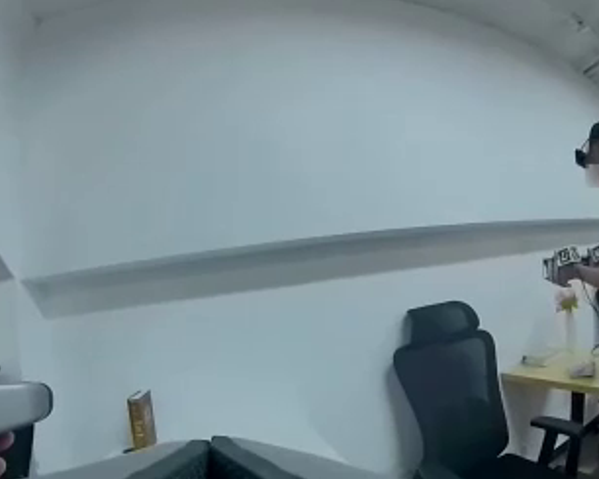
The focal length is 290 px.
Seen from the camera, the spot at 357,368 lies at a depth of 48 inches.
Seen from the camera, the spot at 128,339 lies at a depth of 39 inches.
Seen from the camera, the spot at 47,360 lies at a depth of 33 inches.
Seen from the camera, the spot at 233,374 lies at a depth of 42 inches.
Seen from the camera, the spot at 392,106 lies at a depth of 61 inches.
Seen from the camera, the spot at 177,174 lies at a depth of 43 inches.
The spot at 38,116 sits 40 inches from the camera.
Taking depth into account, the spot at 177,174 and the spot at 38,116 are 31 inches apart.
